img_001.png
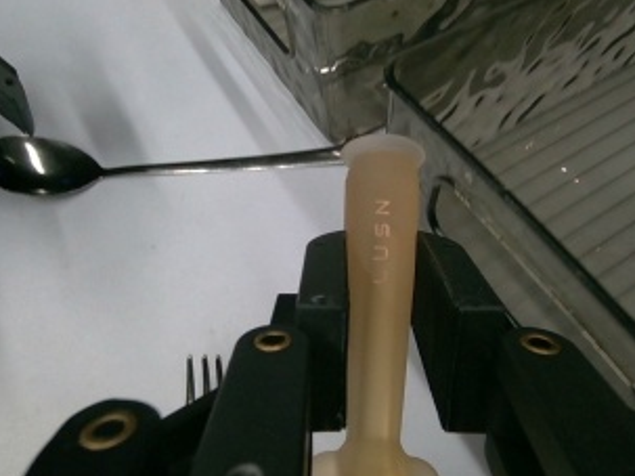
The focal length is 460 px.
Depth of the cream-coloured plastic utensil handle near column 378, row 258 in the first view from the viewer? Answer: 84 mm.
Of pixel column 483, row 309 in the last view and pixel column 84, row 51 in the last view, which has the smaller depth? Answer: Pixel column 483, row 309 in the last view.
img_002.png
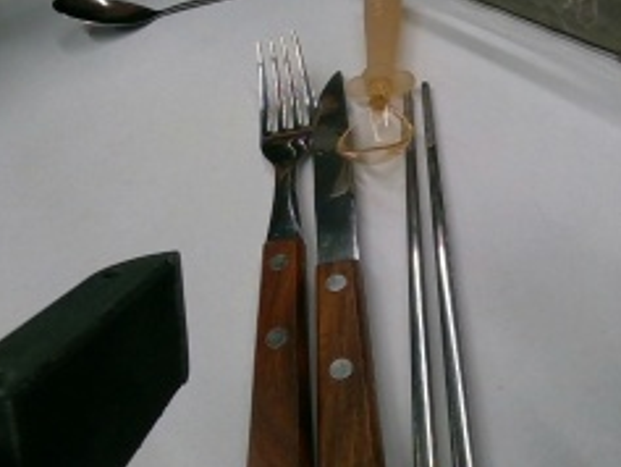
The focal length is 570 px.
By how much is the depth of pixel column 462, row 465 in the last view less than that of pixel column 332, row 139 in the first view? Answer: 96 mm.
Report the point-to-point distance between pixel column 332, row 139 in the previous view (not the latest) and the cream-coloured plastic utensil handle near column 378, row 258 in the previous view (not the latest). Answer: 149 mm.
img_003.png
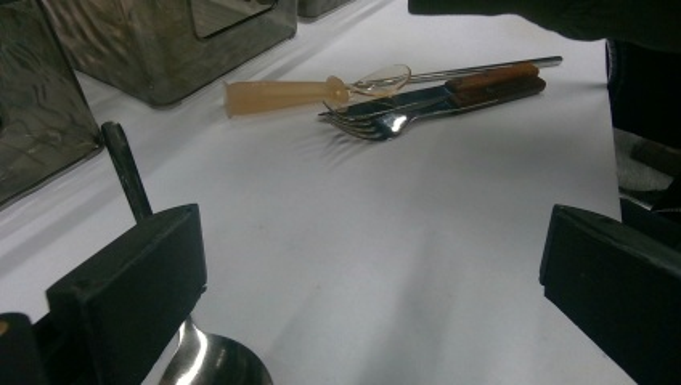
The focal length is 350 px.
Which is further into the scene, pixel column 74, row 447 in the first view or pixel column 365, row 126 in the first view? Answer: Pixel column 365, row 126 in the first view.
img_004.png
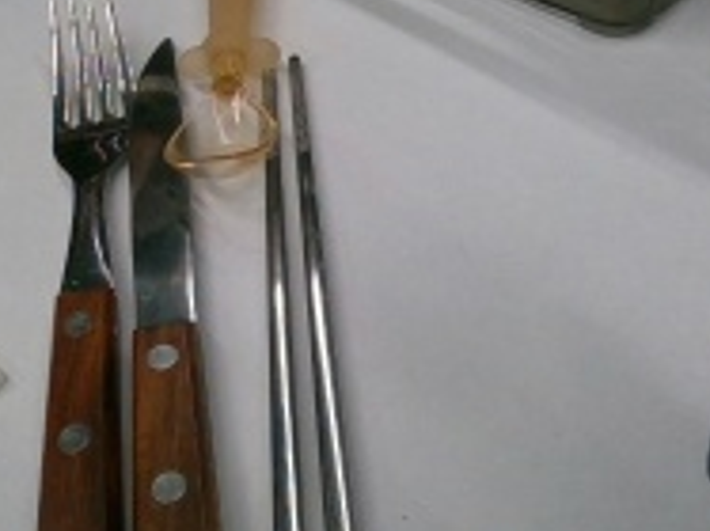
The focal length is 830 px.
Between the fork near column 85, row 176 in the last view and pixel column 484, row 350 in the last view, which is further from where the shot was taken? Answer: The fork near column 85, row 176 in the last view.
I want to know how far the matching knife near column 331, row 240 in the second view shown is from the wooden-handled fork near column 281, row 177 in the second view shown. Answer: 40 mm.
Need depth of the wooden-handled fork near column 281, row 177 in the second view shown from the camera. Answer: 206 mm.
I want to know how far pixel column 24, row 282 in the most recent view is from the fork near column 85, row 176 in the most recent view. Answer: 31 mm.
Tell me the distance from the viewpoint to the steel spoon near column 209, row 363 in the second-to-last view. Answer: 117 mm.
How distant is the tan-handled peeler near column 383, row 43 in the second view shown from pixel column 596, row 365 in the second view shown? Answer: 156 mm.
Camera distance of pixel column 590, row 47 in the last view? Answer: 218 mm.
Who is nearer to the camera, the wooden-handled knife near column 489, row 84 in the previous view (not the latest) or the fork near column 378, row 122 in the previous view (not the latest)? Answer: The fork.
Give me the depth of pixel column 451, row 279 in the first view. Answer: 76 mm.
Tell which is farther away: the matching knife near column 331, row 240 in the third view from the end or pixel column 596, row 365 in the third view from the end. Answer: The matching knife near column 331, row 240 in the third view from the end.
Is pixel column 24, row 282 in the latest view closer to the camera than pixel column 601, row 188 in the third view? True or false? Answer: True.
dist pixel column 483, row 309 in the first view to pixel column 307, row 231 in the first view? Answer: 139 mm.
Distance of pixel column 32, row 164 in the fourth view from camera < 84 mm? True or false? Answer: False.
